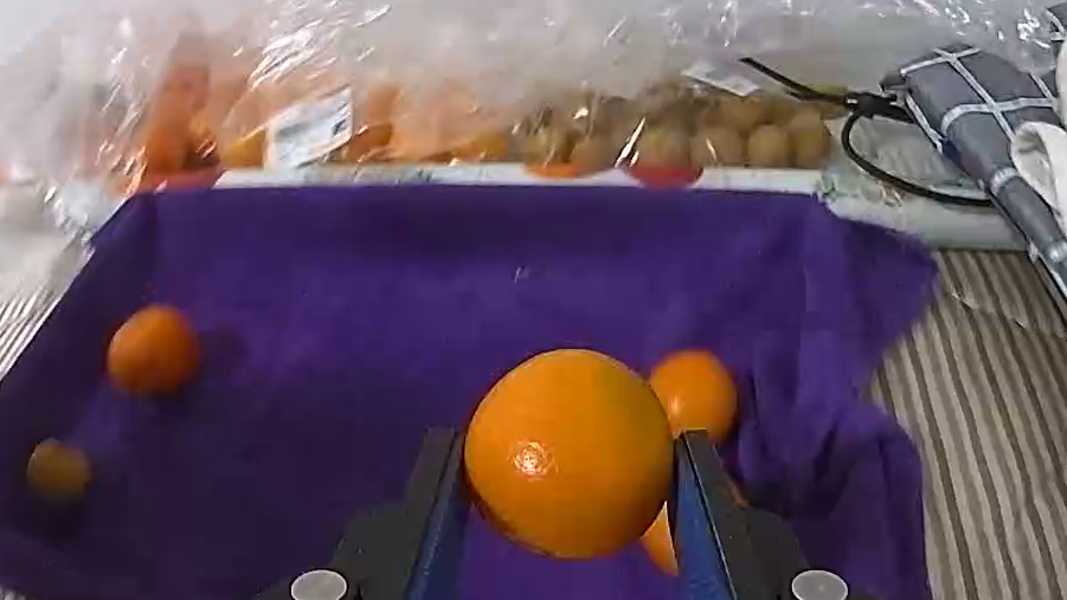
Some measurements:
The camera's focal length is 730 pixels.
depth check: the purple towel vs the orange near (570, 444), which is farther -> The purple towel.
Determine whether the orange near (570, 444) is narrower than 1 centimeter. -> No.
